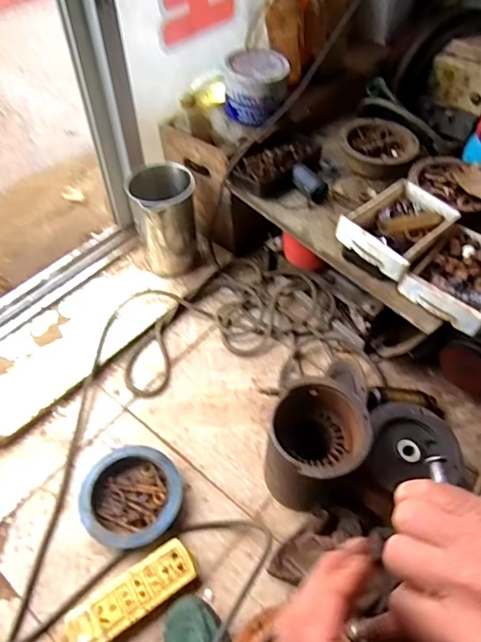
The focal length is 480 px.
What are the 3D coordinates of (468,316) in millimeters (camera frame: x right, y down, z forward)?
(338, -7, 719)

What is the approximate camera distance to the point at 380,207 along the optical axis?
825 mm

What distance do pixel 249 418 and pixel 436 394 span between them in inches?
14.64

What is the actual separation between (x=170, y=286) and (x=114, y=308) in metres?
0.133

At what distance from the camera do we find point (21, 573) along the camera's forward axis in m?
0.748

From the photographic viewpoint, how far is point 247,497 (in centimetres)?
81.3

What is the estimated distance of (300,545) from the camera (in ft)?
2.449

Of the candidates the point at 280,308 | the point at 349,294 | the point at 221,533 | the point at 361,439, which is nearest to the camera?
the point at 361,439

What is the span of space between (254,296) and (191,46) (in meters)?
0.546

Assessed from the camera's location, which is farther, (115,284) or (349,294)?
(115,284)

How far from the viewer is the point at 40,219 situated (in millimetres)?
1169

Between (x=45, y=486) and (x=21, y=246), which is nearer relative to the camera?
(x=45, y=486)

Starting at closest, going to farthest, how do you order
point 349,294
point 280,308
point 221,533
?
point 221,533, point 349,294, point 280,308

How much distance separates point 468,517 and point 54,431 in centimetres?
78.1

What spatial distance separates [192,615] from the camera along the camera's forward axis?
2.113 feet

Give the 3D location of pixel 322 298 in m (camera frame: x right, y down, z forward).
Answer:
(0.179, -0.050, 1.057)

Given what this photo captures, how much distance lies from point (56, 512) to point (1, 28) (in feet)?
5.961

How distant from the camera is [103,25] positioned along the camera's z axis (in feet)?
2.742

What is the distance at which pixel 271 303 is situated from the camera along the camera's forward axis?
1057 millimetres

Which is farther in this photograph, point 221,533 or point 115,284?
point 115,284

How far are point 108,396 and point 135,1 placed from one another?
2.445 feet

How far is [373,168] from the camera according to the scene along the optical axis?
969 millimetres

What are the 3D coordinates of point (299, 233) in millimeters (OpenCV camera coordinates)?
(108, -161, 887)
